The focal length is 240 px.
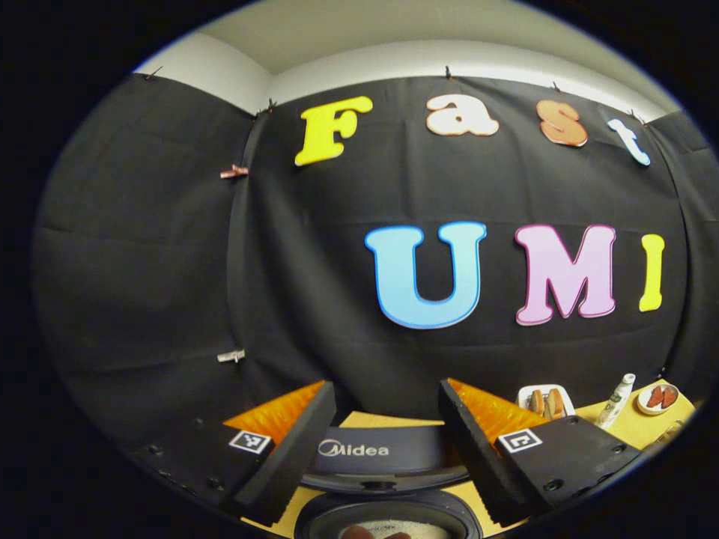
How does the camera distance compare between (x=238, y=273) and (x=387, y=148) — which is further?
(x=238, y=273)

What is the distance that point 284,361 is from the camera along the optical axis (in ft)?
2.48

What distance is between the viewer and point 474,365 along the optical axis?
57.6cm

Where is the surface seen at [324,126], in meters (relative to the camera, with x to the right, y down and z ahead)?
(-0.146, -0.601, 0.734)

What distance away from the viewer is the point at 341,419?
27.50 inches

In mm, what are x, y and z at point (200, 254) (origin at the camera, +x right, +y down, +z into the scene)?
(-540, -57, 677)

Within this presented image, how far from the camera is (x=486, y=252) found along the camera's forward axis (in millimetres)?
577

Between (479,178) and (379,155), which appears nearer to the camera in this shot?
(479,178)

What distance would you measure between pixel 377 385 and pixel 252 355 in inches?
18.42

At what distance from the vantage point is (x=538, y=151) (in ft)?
1.65

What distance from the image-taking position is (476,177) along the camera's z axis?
58.3 cm

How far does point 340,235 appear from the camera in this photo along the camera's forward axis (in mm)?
705

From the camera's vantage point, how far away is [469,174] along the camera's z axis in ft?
1.93

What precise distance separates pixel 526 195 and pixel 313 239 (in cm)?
66.6

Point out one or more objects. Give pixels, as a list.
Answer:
- pale wall band (476,59)

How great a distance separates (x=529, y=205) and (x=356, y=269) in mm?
548

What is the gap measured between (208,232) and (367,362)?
720 mm
